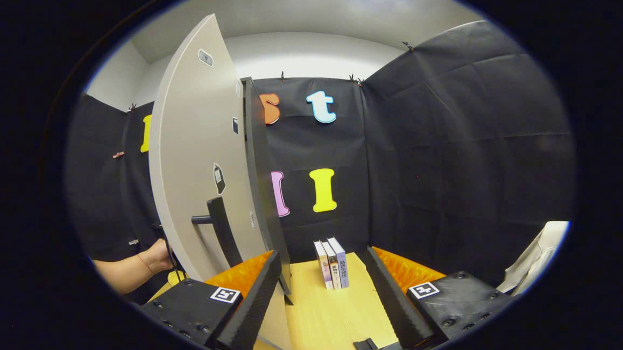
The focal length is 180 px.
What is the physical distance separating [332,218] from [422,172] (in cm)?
69.9

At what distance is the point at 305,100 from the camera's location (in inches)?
45.24

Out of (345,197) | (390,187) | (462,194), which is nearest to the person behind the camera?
(462,194)

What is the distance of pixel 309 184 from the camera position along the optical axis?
113.8 cm

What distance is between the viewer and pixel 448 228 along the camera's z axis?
0.572 m

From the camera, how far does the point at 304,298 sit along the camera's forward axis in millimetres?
532

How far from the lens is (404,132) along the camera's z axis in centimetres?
85.8

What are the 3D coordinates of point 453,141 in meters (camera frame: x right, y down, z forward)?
(0.600, -0.162, 0.540)

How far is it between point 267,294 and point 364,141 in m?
1.304

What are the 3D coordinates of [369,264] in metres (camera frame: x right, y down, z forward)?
(0.049, 0.087, 0.123)

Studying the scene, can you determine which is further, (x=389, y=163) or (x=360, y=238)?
(x=360, y=238)

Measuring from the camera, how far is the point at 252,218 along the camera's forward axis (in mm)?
401

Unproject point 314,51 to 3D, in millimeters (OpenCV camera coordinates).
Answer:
(13, -1274, 1200)

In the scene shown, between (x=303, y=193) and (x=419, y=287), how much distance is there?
1.072 metres

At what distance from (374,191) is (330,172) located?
0.361 meters

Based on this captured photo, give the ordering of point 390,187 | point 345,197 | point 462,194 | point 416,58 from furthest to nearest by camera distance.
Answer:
point 345,197
point 390,187
point 416,58
point 462,194

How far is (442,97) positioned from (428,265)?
38.12 inches

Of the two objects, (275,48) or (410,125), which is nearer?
(410,125)

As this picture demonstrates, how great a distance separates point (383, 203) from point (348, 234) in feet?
1.213

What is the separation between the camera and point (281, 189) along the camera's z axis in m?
1.080

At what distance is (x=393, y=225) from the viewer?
100.3 cm

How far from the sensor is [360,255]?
3.972ft
